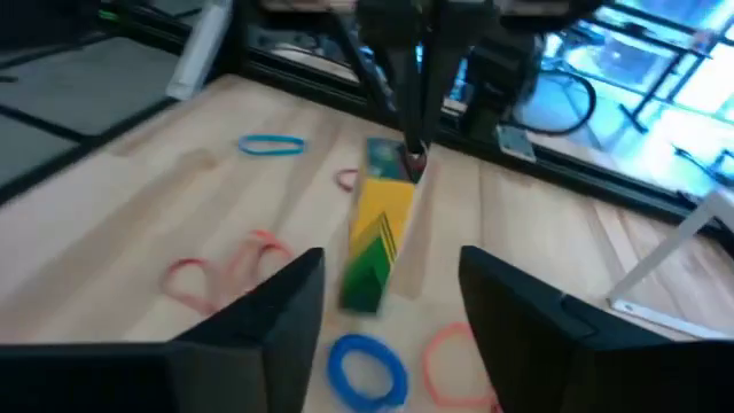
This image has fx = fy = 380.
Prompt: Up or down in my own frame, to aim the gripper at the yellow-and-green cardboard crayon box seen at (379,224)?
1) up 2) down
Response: 2

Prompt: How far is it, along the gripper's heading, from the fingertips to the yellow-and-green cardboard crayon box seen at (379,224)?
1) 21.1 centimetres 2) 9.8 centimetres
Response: 2

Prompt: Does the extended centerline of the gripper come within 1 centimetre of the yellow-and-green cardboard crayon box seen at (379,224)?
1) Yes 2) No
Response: 2

